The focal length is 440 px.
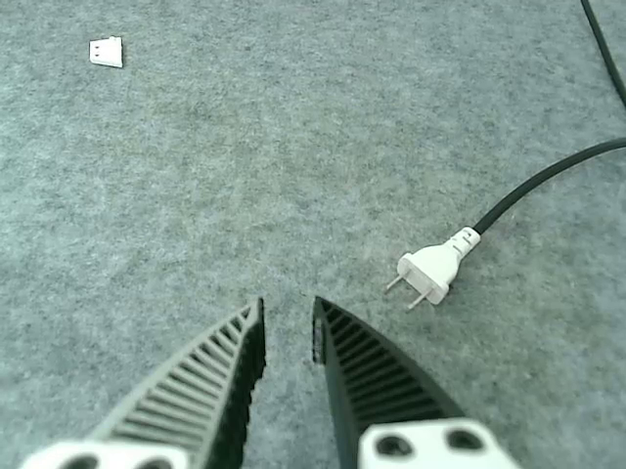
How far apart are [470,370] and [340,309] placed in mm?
87

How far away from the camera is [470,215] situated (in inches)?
8.67

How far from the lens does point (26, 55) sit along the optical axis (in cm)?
28.2

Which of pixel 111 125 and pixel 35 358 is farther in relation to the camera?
pixel 111 125

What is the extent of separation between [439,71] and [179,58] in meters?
0.164

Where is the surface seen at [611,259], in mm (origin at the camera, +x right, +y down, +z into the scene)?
(141, 11, 208)

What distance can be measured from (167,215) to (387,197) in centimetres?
11.1

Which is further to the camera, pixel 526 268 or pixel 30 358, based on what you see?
pixel 526 268

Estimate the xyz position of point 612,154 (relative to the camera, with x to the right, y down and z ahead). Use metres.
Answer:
(0.165, -0.044, 0.243)

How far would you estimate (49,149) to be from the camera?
0.791ft

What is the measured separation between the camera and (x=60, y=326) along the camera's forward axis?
188 mm

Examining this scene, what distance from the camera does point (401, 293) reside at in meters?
0.198

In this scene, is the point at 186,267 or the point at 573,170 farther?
the point at 573,170

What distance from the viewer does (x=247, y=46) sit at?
28.8 cm

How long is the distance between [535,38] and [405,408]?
295 mm

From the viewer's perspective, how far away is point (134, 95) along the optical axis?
0.862ft

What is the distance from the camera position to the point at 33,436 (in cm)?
16.6
